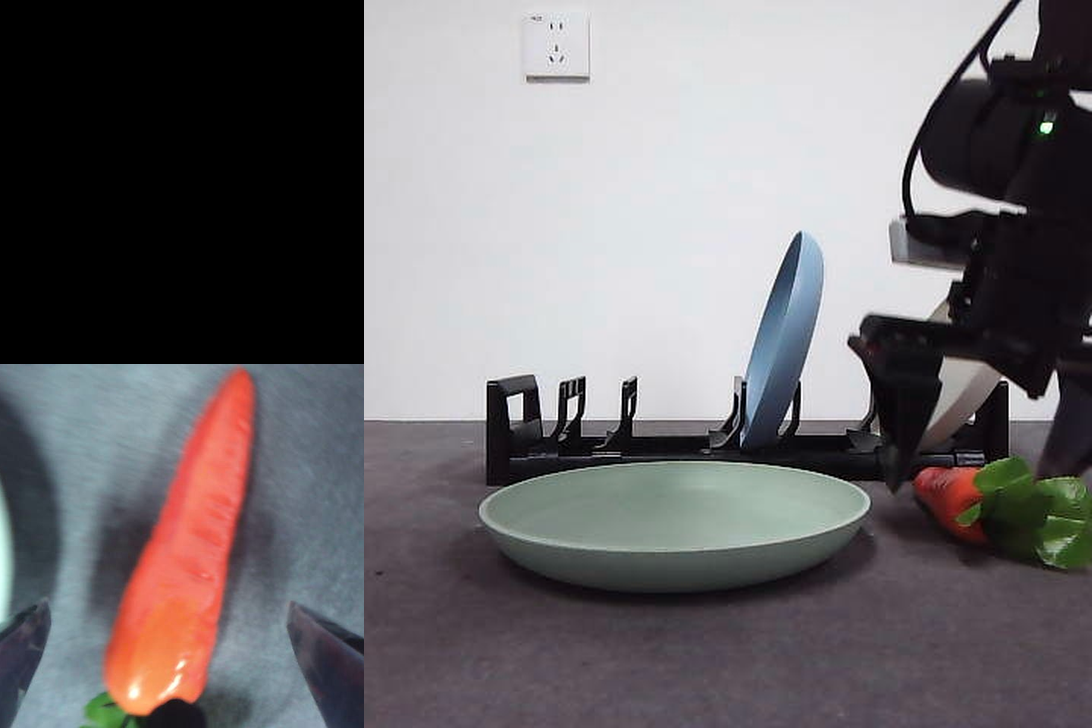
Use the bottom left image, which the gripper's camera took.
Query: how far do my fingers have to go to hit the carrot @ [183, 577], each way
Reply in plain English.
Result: Move the gripper 0.5 centimetres to the right, 1.6 centimetres up and 0.2 centimetres back.
